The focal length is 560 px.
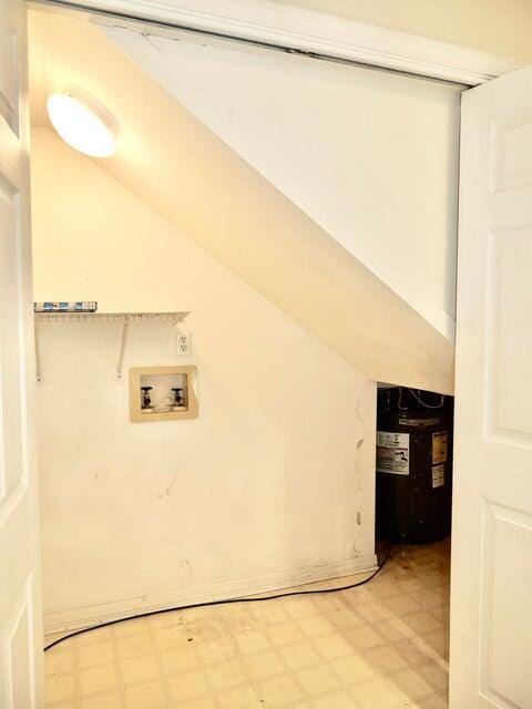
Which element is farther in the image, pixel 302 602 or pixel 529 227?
pixel 302 602

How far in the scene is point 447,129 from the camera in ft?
5.30

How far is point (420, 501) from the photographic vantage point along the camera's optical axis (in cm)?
286

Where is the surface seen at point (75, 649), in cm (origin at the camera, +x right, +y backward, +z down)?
(-71, -210, 111)

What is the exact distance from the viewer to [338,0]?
1.35 m

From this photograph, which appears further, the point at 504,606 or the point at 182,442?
the point at 182,442

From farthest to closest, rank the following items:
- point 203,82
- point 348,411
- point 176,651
point 348,411 → point 176,651 → point 203,82

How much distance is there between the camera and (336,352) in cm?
259

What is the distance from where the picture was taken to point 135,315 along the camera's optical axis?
81.1 inches

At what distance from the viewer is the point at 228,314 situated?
7.91 feet

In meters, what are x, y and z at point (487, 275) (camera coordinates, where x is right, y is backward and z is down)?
(0.61, -1.54, -0.22)

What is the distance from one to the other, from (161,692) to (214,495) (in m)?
0.78

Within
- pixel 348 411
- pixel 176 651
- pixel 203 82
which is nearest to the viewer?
pixel 203 82

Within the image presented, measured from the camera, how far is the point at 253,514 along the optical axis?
251cm

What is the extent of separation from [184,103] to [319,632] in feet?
6.34

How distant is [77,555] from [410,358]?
1.53 m

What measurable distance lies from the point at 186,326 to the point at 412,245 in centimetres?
107

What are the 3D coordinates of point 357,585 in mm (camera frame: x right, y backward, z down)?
(420, -2562, 1060)

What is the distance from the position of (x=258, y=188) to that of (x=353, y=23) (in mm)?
454

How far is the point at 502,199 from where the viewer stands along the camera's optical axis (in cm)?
150

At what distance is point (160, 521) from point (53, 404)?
66 cm

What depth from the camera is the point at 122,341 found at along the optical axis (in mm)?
2238

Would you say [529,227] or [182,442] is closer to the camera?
[529,227]
